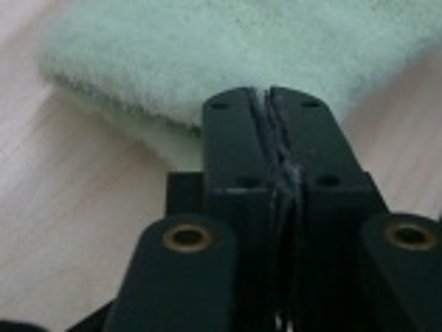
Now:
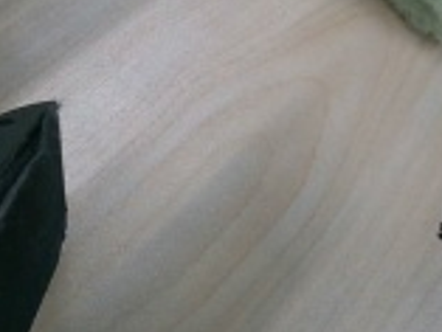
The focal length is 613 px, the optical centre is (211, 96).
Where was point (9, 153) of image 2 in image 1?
on the gripper
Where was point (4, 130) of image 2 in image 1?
on the gripper
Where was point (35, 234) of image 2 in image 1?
on the gripper
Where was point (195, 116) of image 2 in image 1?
out of view
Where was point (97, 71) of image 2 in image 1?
out of view
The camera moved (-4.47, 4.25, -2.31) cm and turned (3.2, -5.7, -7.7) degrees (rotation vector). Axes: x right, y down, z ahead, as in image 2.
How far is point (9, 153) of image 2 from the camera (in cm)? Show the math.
In image 1: it moves with the camera, so can't triangulate
Depth ≈ 8.0 cm
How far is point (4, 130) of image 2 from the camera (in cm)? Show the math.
In image 1: it moves with the camera, so can't triangulate
Depth ≈ 8.7 cm
